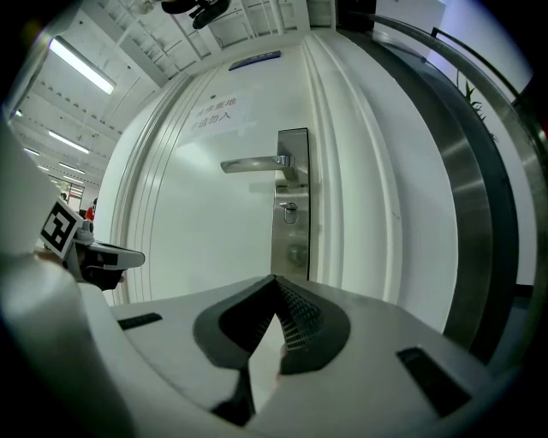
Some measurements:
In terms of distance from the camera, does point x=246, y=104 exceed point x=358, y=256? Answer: yes
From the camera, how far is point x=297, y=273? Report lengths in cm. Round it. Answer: approximately 21 cm
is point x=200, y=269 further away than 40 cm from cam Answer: no
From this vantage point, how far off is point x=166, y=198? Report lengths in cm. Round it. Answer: approximately 35 cm
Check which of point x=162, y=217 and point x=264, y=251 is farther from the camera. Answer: point x=162, y=217
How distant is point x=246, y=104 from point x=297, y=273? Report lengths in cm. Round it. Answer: approximately 51 cm
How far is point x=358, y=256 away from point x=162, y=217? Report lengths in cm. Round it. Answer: approximately 52 cm
